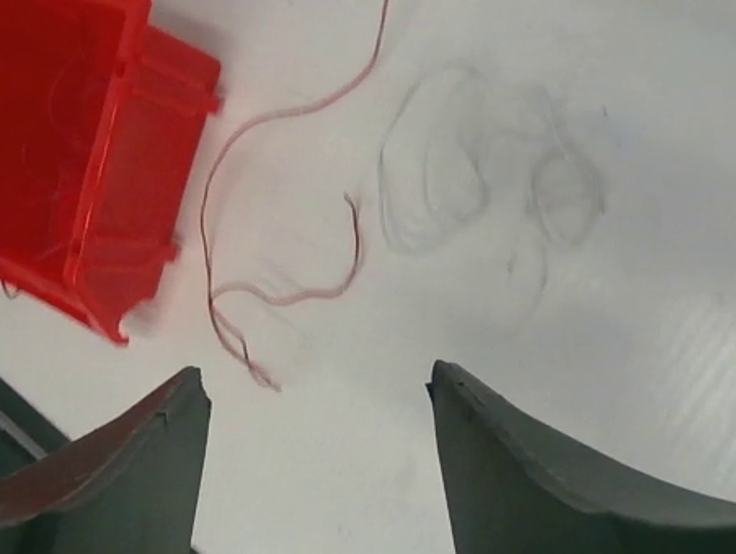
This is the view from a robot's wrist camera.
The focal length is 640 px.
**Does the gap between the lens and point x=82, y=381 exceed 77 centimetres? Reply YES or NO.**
NO.

